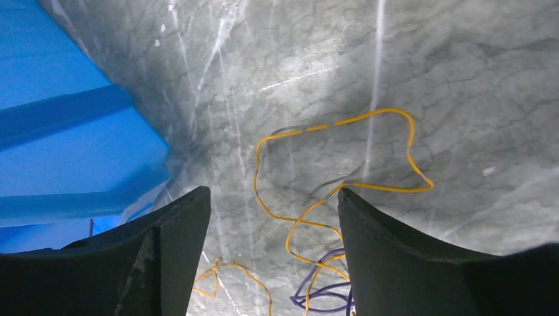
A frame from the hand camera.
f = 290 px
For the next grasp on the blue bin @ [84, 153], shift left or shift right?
left

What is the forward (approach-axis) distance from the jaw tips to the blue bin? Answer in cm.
2.1

